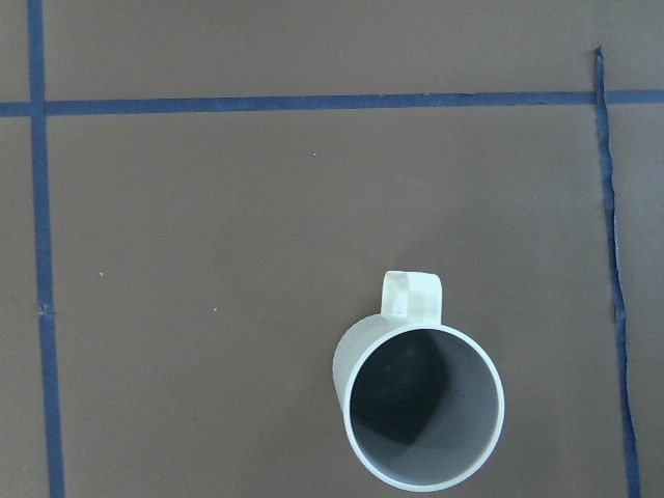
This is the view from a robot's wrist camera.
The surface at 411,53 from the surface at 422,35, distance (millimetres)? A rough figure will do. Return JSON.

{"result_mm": 16}

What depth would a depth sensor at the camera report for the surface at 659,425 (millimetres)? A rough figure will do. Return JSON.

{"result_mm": 352}

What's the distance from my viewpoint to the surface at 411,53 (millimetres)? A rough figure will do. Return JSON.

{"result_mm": 348}

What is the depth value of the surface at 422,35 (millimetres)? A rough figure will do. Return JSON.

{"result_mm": 349}

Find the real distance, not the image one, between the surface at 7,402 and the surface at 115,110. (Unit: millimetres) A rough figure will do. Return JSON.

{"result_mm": 205}

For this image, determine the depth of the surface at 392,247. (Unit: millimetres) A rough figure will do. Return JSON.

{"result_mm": 341}

